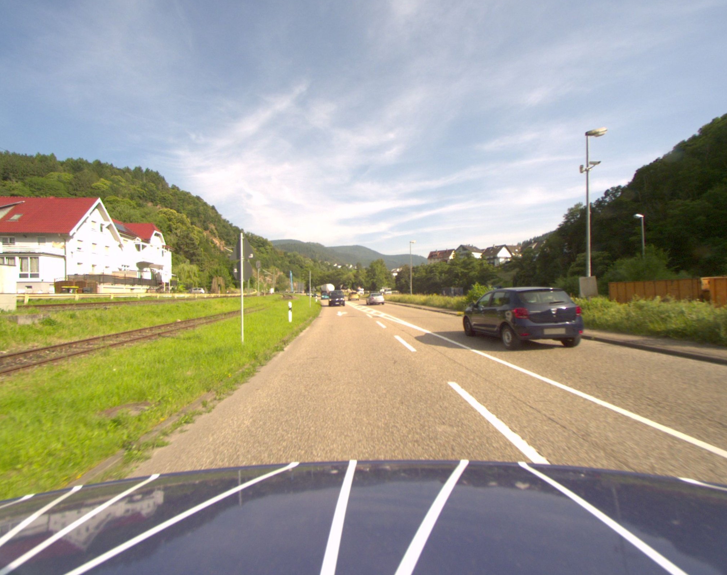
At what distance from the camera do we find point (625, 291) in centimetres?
2393

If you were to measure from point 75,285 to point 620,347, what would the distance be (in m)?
41.9

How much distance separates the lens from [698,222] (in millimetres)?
69743

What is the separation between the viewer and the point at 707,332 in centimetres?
765

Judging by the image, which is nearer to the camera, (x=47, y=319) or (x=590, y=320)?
(x=590, y=320)

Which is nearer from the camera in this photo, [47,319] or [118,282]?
[47,319]

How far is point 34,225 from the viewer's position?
34826mm

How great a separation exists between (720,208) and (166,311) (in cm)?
10288

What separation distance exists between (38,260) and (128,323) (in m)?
28.1

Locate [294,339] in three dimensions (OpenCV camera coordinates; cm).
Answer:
(-256, 193, 1201)

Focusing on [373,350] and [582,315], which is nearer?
[582,315]

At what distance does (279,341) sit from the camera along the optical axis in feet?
35.2

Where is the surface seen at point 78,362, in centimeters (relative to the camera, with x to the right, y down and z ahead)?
(-702, 185, 780)

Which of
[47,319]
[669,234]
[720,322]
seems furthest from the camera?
[669,234]

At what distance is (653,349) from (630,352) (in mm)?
421

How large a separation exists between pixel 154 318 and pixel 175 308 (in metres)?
4.45

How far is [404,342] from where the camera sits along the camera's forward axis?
10583 mm

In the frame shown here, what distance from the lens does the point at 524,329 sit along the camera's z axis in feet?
23.8

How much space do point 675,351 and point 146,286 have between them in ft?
173

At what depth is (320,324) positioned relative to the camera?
58.8 feet

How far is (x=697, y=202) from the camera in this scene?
7297 centimetres

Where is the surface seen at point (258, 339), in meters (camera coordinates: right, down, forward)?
(-3.60, 1.78, 11.01)

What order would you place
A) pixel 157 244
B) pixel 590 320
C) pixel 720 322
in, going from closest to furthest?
1. pixel 590 320
2. pixel 720 322
3. pixel 157 244
